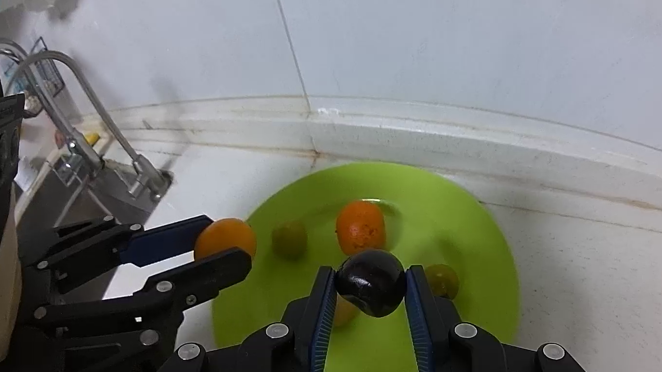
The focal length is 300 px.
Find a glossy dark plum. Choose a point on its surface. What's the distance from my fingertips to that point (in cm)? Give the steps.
Where the fingertips would meet: at (372, 275), depth ~ 12.9 cm
Glossy dark plum: at (371, 289), depth ~ 10.5 cm
Ahead = object depth - fingertip depth = 10.5 - 12.9 = -2.4 cm
Right of the fingertips ~ -0.1 cm
Down from the fingertips ~ -0.2 cm
Total distance = sqrt(ahead**2 + right**2 + down**2) = sqrt((-2.4)**2 + (-0.1)**2 + (-0.2)**2) = 2.4 cm
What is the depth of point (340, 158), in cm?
29.9
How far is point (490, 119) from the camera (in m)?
0.229
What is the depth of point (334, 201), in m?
0.249
